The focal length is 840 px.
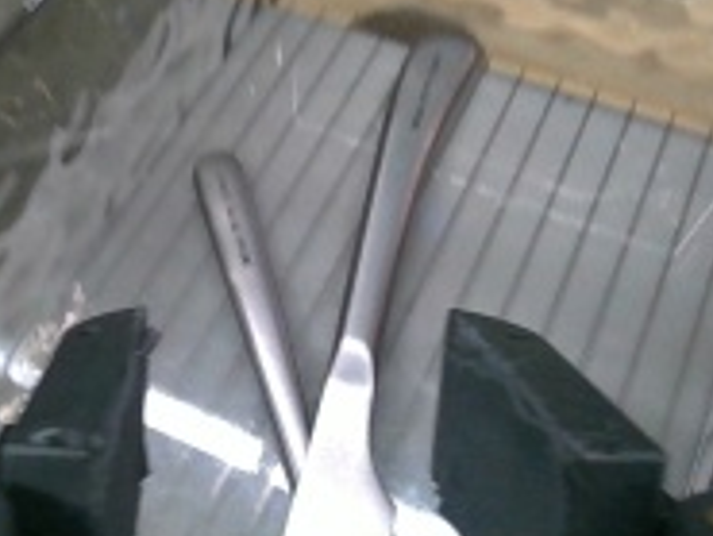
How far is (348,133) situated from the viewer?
0.765 feet

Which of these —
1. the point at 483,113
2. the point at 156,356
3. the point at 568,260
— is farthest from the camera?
the point at 483,113

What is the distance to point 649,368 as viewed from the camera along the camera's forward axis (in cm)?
20.2

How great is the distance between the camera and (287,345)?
19.6 cm

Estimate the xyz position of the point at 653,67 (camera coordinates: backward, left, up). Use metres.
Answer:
(-0.241, -0.076, 0.053)

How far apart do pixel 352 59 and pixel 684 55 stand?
86 millimetres

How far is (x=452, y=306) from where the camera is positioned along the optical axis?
0.681ft

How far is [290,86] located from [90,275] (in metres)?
0.080

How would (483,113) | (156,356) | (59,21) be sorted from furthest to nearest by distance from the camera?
(483,113), (156,356), (59,21)

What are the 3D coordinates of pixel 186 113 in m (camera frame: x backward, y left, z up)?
(-0.232, 0.048, 0.043)

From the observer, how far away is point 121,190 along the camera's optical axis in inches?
8.48

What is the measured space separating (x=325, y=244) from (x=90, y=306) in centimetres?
6.1

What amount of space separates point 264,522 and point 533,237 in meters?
0.098

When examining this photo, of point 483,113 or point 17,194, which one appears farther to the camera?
point 483,113

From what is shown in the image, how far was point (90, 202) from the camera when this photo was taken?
20.4 cm

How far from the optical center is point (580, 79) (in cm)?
24.6

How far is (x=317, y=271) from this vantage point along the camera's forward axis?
20.9 centimetres

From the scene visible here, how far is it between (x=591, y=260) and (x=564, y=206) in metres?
0.017

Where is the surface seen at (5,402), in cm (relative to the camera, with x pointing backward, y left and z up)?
(-18.5, 8.2, -3.1)

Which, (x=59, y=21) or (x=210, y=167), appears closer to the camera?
(x=59, y=21)

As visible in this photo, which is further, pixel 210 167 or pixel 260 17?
pixel 260 17

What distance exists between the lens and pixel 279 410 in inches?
7.36

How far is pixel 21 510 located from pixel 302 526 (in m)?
0.113
